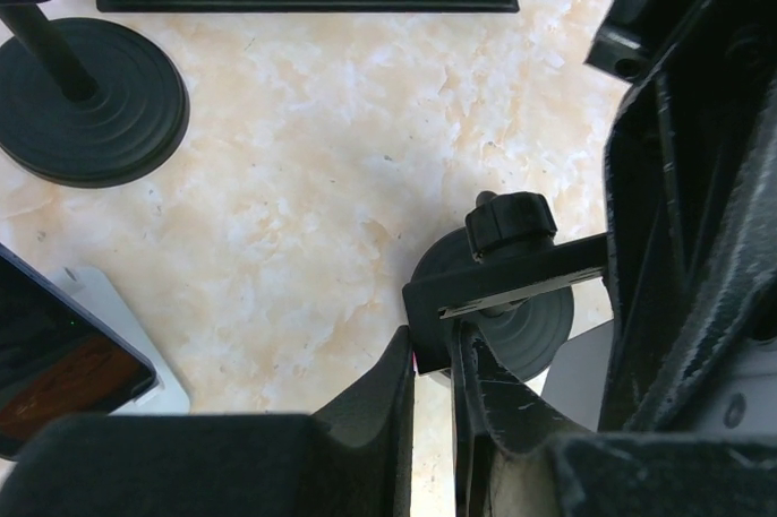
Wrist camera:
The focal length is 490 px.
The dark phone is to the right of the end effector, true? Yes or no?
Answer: no
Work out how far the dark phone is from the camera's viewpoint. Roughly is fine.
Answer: 206 mm
